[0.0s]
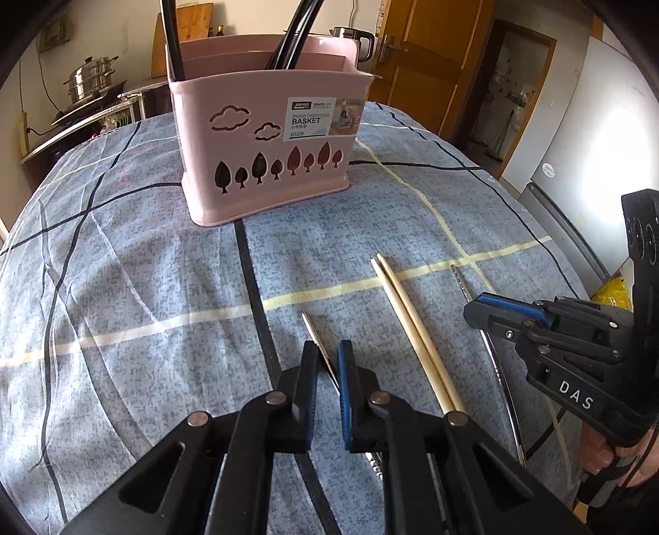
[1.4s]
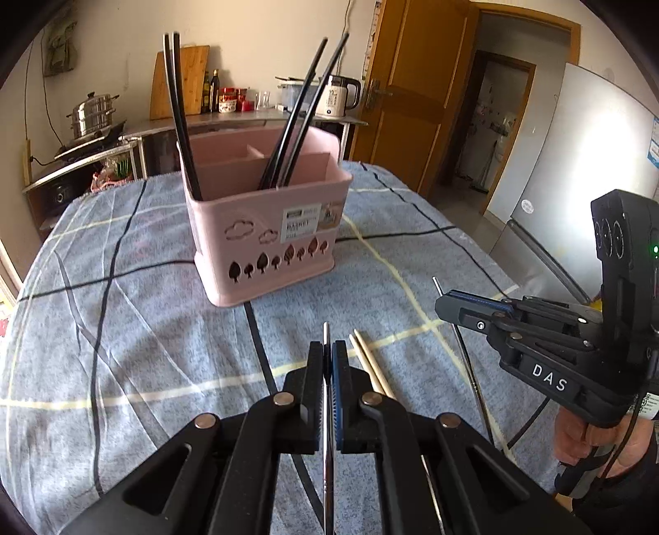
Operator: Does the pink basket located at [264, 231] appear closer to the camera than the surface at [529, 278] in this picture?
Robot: yes
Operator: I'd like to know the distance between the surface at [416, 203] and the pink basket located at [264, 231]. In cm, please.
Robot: 35.9 cm
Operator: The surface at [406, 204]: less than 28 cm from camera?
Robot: no
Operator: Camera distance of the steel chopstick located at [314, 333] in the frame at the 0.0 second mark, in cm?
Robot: 13.2 cm
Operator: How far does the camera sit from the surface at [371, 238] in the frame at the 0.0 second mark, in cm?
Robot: 18.4 cm
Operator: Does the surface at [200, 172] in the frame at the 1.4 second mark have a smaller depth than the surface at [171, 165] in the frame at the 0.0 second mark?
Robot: yes
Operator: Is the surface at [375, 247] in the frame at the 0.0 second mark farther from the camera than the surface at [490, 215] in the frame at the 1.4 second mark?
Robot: no
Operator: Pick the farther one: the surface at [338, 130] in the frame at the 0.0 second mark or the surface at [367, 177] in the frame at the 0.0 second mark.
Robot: the surface at [367, 177] in the frame at the 0.0 second mark
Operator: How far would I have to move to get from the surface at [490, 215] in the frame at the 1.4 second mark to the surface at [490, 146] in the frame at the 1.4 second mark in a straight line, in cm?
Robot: 145.1 cm
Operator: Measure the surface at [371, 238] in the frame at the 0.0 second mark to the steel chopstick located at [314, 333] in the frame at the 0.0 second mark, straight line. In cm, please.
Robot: 8.8 cm
